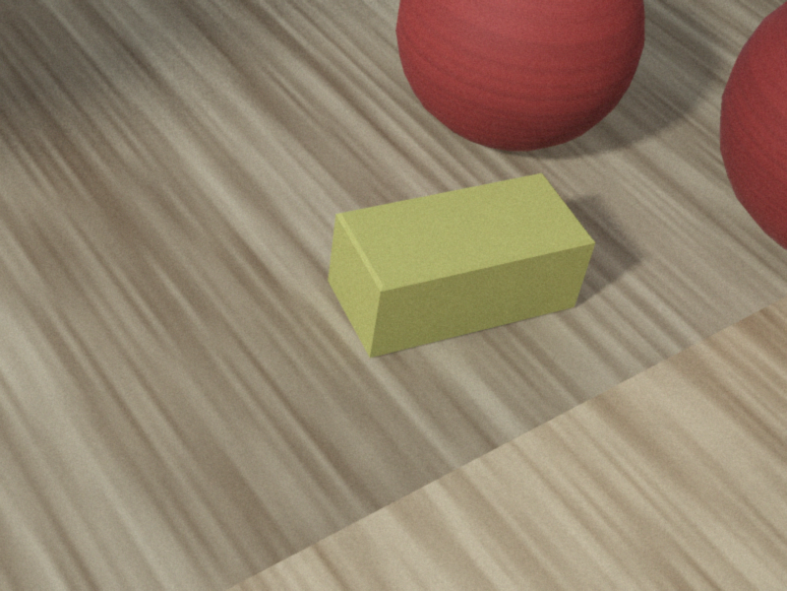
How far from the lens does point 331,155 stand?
0.324 m

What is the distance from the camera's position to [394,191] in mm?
316

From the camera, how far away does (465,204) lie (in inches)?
11.02

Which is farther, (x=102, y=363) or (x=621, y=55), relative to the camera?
(x=621, y=55)

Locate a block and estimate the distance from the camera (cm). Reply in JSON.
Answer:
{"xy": [456, 262], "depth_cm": 26.6}

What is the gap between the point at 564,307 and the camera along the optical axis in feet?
0.955

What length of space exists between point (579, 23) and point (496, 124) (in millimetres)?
33

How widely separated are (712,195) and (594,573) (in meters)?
0.134

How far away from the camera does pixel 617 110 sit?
355 mm

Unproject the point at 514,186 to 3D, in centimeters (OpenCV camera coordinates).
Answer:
(2.9, -2.6, 28.7)

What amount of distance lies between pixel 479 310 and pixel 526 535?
5.7 cm

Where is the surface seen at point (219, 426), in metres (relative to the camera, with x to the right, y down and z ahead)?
(-0.037, 0.028, 0.255)

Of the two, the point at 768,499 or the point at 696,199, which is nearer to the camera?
the point at 768,499

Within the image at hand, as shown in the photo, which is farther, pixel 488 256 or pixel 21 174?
pixel 21 174

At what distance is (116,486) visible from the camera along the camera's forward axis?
0.792ft

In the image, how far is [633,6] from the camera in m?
0.303

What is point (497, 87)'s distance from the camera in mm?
297

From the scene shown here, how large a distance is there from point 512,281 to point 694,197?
0.270 feet
